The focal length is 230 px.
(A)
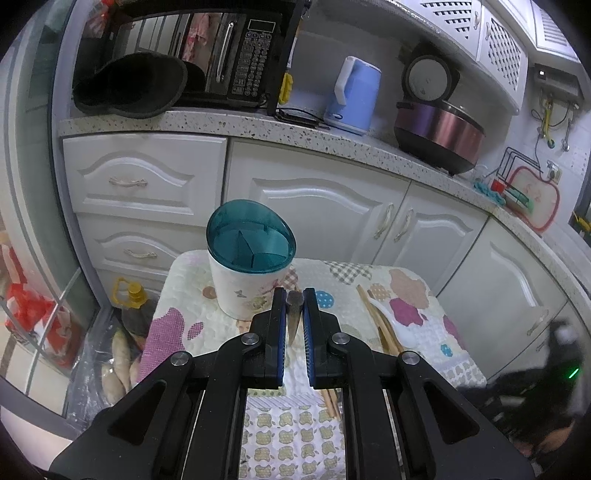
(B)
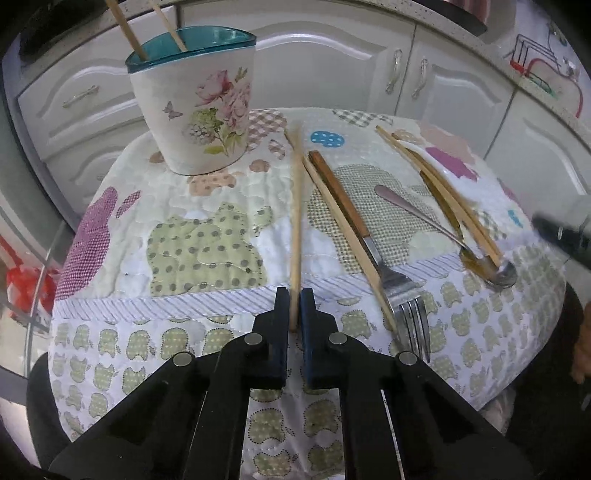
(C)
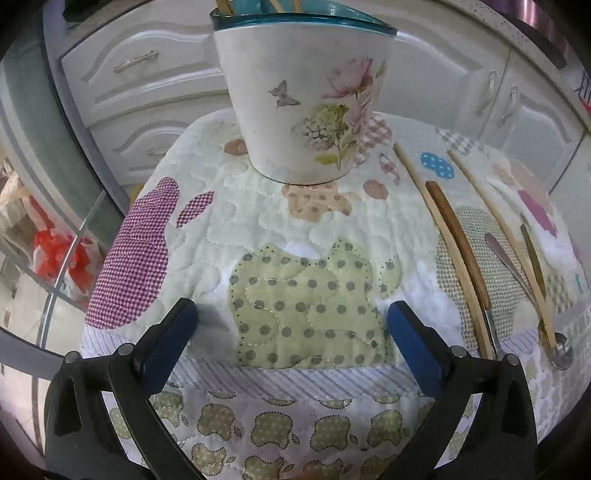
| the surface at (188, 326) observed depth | 9.5 centimeters |
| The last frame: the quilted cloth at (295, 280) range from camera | 11.8 centimeters |
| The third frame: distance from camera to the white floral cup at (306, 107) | 10.6 centimeters |
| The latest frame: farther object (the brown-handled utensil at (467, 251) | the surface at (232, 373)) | The brown-handled utensil at (467, 251) |
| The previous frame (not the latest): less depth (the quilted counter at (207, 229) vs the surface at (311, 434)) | The surface at (311, 434) |
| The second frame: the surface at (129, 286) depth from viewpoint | 12.3 centimeters |
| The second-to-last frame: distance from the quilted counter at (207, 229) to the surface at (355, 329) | 11.8 centimeters |
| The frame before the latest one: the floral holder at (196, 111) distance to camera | 14.3 centimeters |
